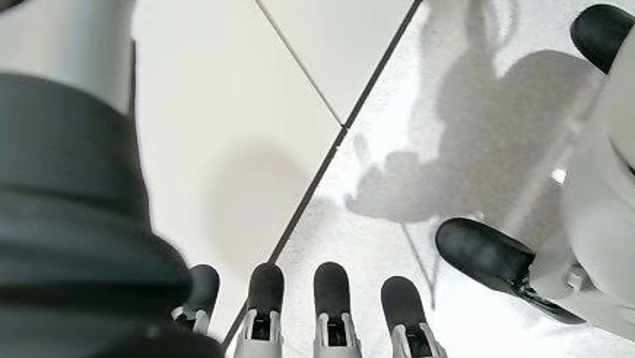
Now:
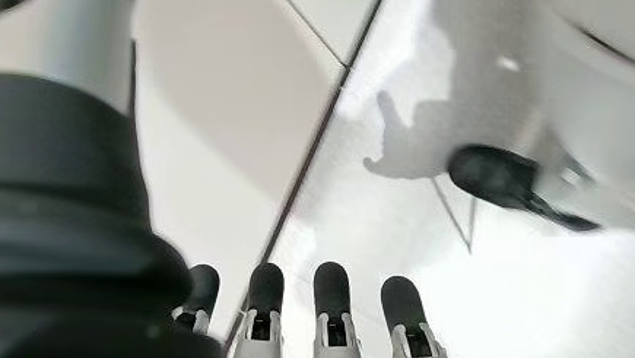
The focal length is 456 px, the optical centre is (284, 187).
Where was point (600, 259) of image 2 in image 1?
[584, 353]
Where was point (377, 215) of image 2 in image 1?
[360, 282]
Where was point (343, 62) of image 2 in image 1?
[342, 123]
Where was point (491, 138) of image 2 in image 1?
[480, 213]
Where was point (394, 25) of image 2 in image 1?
[392, 92]
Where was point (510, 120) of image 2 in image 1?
[500, 200]
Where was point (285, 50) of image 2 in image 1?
[286, 108]
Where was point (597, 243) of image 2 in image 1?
[582, 336]
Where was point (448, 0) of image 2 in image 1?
[446, 75]
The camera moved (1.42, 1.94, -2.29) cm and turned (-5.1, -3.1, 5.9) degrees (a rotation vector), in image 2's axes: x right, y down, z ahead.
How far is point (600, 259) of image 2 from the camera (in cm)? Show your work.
In image 1: (584, 353)
Lens distortion: too large to triangulate
Estimated depth ≈ 55.9 cm
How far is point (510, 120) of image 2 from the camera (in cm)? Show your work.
In image 1: (500, 200)
Lens distortion: small
Corrected for the turn = (500, 200) rotated by (5.1, 3.1, -5.9) degrees = (530, 135)
Parallax in x = 530 - 510 = 20 px
Pixels from centre = 530 - 284 = 246 px
Depth = (focal length · move right - pixels from centre · move ahead) / parallax = (456 · 1.42 - 246 · (-2.29)) / 20 = (647.52 - (-563.34)) / 20 = 1210.86 / 20 = 60.5 cm
